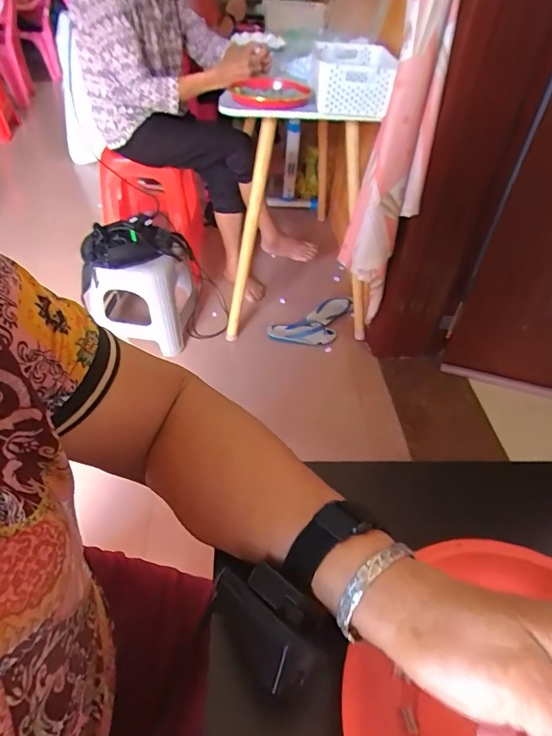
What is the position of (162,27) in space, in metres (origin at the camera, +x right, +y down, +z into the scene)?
(-0.320, -0.964, 1.294)

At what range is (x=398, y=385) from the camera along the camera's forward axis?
1.541 metres

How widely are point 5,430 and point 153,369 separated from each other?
4.43 inches

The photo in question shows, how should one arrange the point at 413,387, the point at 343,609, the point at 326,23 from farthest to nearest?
the point at 326,23, the point at 413,387, the point at 343,609

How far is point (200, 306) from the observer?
171.9cm

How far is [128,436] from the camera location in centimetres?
33.6

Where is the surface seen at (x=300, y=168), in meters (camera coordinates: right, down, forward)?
(0.125, -1.038, 2.379)

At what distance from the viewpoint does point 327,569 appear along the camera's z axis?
23.4 centimetres

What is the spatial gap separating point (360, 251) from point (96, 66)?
0.914 meters

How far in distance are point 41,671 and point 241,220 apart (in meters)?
1.508

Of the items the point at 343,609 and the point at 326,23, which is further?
the point at 326,23

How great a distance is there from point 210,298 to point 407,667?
5.161ft

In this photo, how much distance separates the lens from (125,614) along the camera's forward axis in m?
0.483

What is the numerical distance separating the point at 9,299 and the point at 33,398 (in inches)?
2.12

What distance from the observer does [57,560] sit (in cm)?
26.5

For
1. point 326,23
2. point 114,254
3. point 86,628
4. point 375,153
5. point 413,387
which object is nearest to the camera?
point 86,628

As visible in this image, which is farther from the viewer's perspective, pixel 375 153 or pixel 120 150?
pixel 120 150

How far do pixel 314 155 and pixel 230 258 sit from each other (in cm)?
78.0

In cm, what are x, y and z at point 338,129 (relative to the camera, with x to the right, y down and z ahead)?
(24.6, -94.5, 180.7)

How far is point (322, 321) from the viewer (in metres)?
1.696

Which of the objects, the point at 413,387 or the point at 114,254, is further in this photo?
the point at 413,387

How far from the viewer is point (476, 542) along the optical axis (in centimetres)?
30.9

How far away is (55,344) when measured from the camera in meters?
0.258
